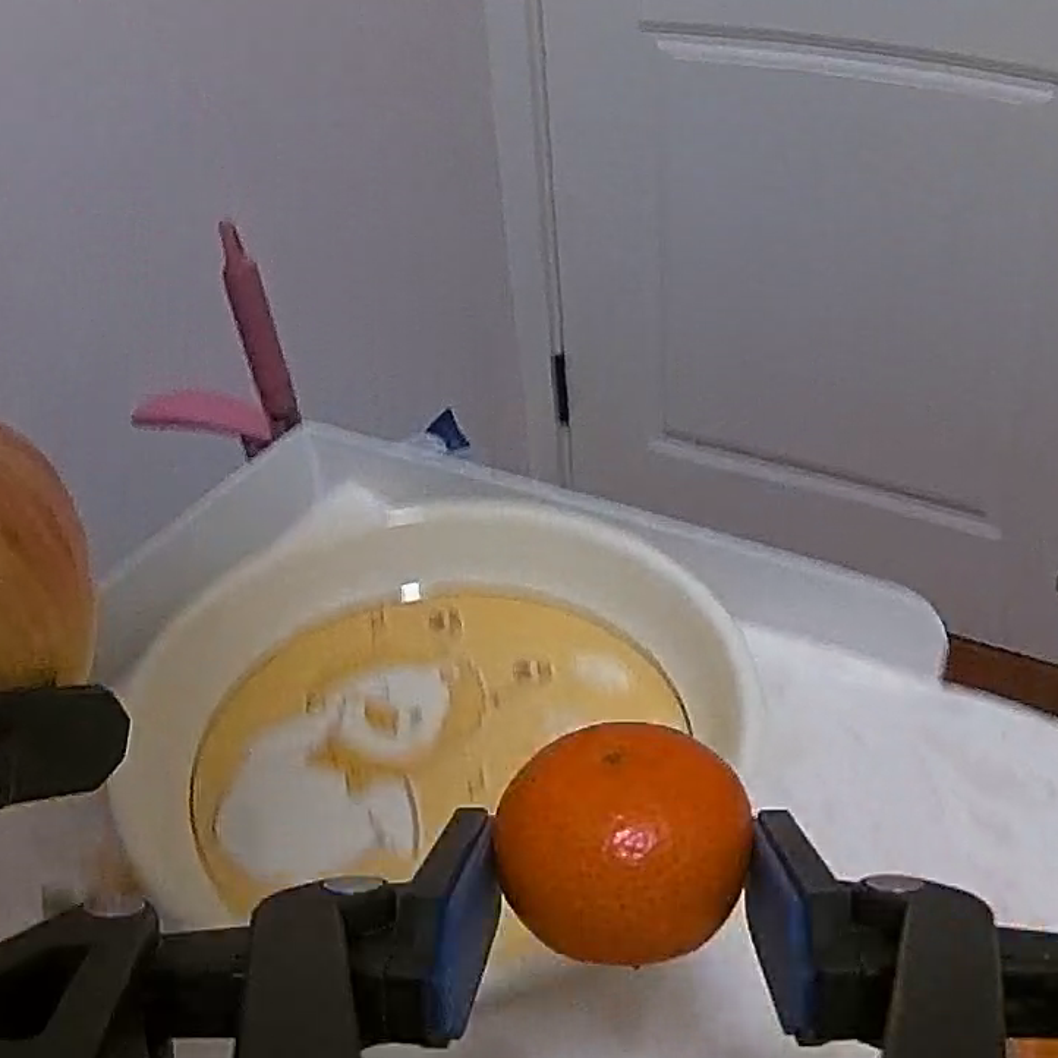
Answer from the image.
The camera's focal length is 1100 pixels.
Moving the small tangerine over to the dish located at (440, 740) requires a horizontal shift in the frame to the left.
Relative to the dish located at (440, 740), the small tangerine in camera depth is closer.
